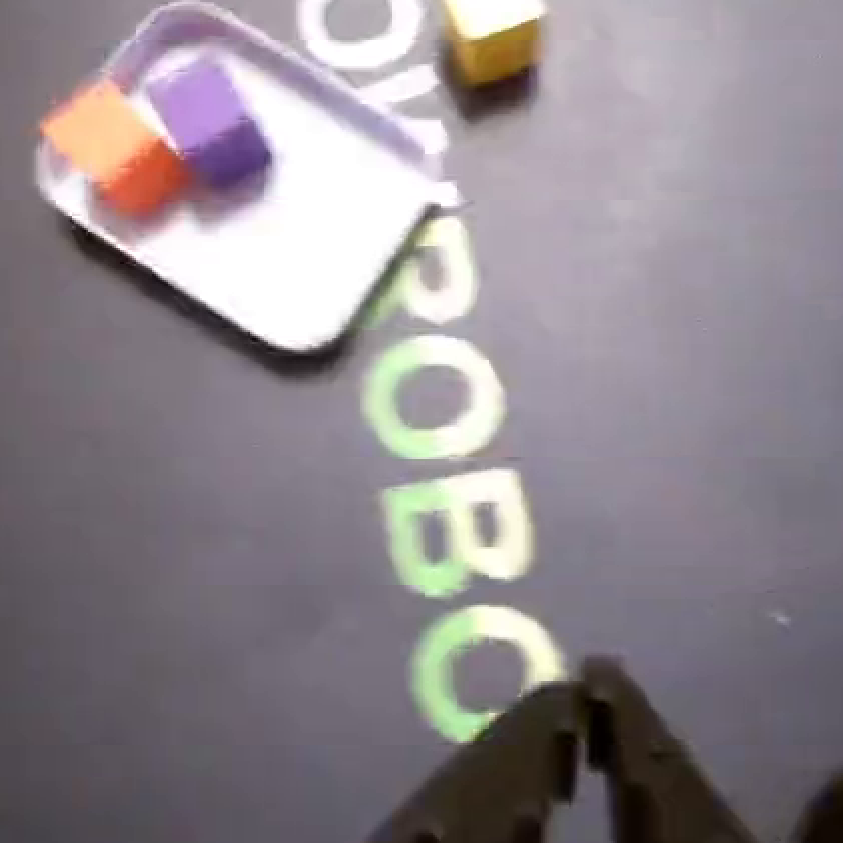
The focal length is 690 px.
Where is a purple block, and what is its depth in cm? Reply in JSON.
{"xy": [215, 133], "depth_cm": 19.8}
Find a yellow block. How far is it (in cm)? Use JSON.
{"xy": [491, 1], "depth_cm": 21.6}
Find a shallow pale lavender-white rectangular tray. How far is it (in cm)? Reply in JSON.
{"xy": [285, 253], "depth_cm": 21.9}
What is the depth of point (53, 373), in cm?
20.9
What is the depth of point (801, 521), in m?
0.222
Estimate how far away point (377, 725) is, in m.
0.206
